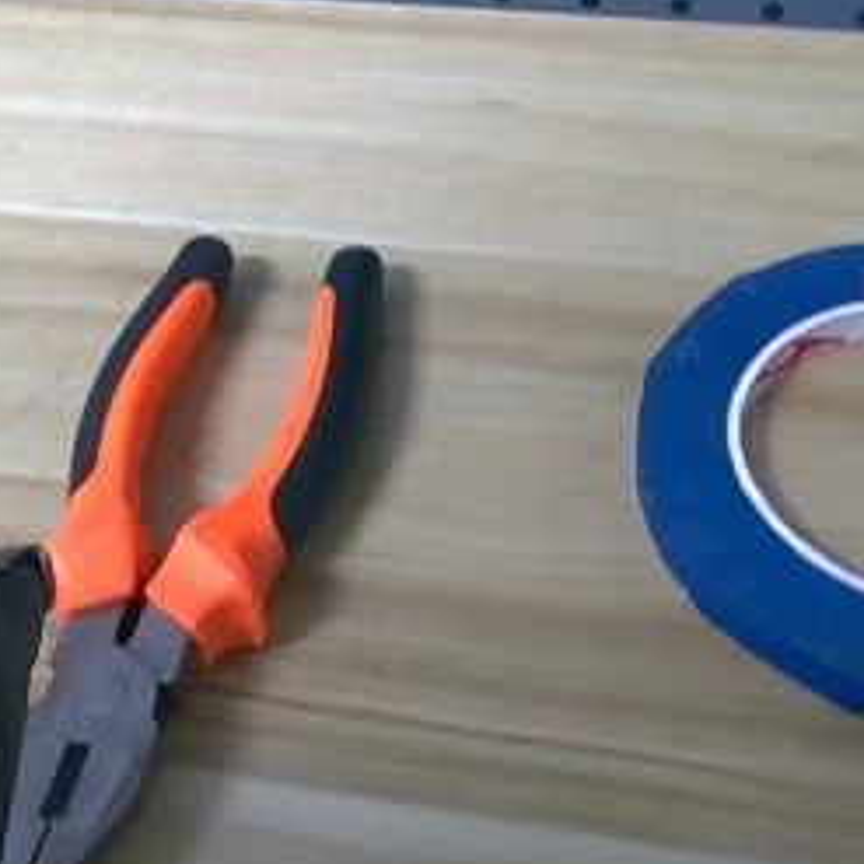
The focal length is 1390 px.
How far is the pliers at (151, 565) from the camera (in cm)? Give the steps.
True size: about 3.9 cm
Opposite edges: (65, 524), (264, 619)
Size in the image = sqrt((264 - 65)^2 + (619 - 524)^2) = 221 px
Distance = focal length * true size / size in the image = 1390 * 3.9 / 221 = 24.5 cm
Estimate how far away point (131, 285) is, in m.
0.299
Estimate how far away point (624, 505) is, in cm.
25.2
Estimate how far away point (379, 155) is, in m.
0.322
